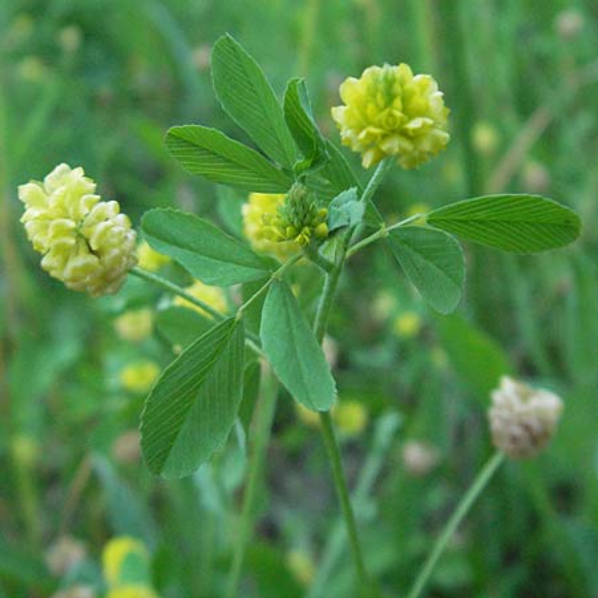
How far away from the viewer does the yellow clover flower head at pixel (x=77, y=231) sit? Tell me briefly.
It's 14 centimetres away.

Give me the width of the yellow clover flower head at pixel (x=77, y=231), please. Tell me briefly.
Just about 1 centimetre.

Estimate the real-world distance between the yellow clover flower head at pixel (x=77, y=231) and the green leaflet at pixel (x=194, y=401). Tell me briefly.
roughly 2 centimetres

